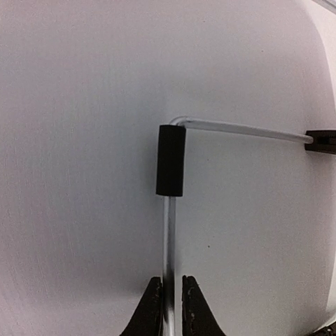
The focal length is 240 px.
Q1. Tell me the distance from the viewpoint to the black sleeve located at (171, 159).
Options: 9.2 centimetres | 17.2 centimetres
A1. 9.2 centimetres

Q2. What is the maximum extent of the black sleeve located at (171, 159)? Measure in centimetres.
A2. 2.7 centimetres

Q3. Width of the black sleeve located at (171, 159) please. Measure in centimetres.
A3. 1.0 centimetres

